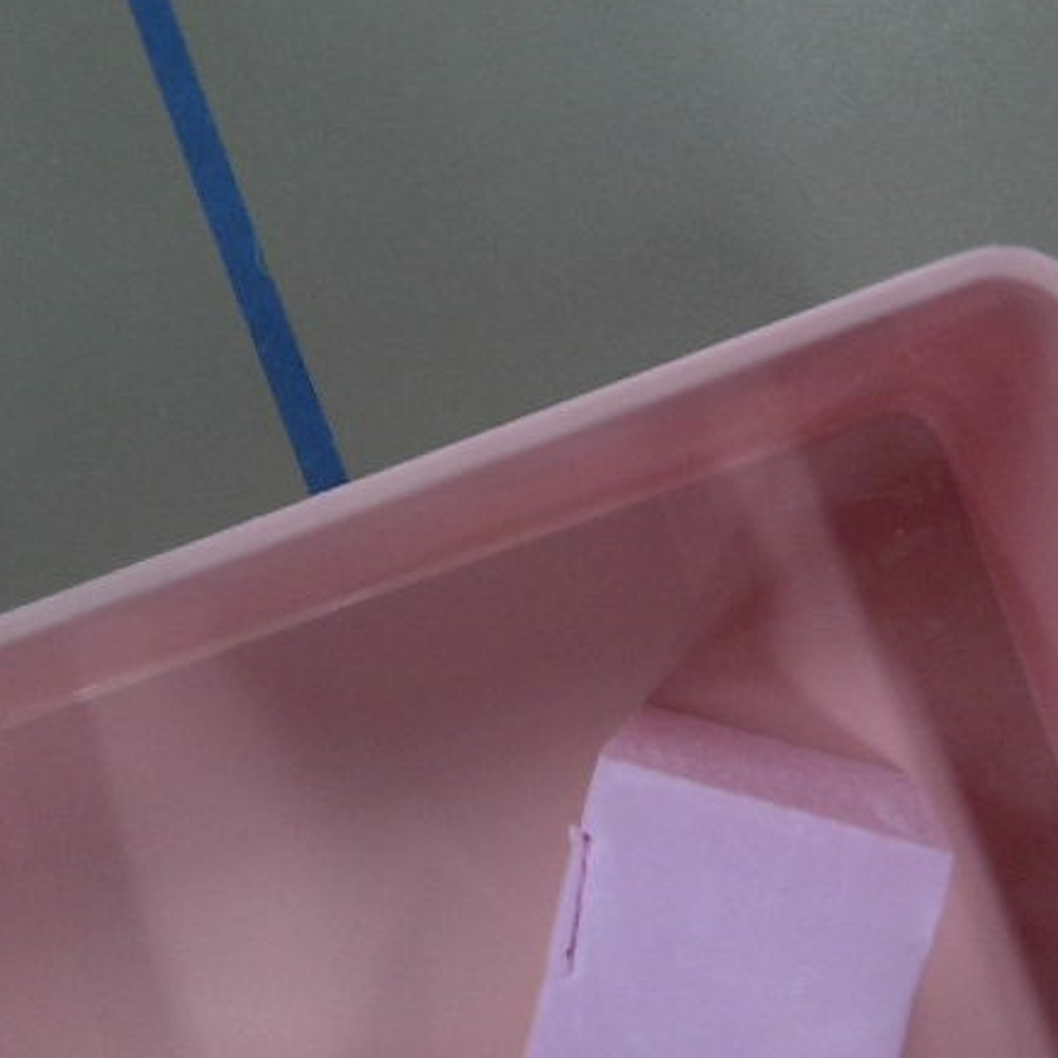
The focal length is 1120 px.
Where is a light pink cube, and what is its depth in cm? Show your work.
Pixel: (752, 888)
Edges: (567, 877), (927, 953)
Apparent span = sqrt((927 - 567)**2 + (953 - 877)**2) = 368 px
Actual span ~ 5.7 cm
Depth = focal length * actual span / apparent span = 1120 * 5.7 / 368 = 17.3 cm
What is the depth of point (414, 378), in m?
0.263
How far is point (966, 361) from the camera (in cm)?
20.1
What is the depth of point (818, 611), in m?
0.247
